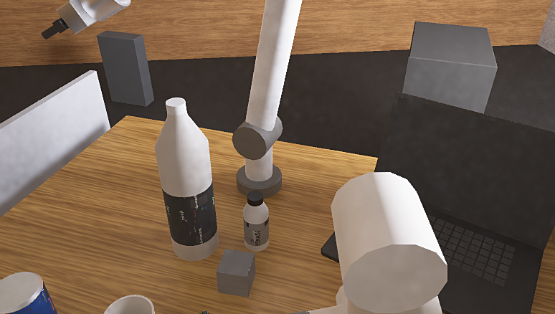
Please report the distance between the lens and the bottle at [256, 222].

800 millimeters

What's the depth to point [214, 211]?

801 millimeters

does the cube at [236, 272] sit further than 1000 millimeters away from the lens
(yes/no)

No

In terms of depth, which comes first from the camera: the laptop at [480, 201] or point [271, 25]?

Point [271, 25]

